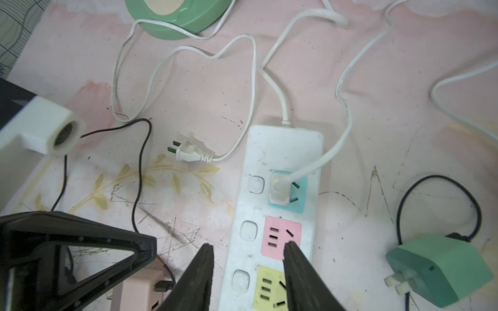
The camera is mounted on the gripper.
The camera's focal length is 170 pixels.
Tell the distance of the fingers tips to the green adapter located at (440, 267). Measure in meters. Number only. 0.141
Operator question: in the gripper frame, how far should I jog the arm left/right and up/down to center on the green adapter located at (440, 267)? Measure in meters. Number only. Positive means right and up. 0.136, -0.034
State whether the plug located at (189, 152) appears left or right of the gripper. left
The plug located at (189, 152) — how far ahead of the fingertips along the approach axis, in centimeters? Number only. 13.5
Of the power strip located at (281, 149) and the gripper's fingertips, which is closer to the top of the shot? the power strip located at (281, 149)
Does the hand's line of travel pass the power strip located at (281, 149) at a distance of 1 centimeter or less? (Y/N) N
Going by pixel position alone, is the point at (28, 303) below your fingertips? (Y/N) Y
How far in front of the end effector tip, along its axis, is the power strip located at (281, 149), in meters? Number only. 0.104
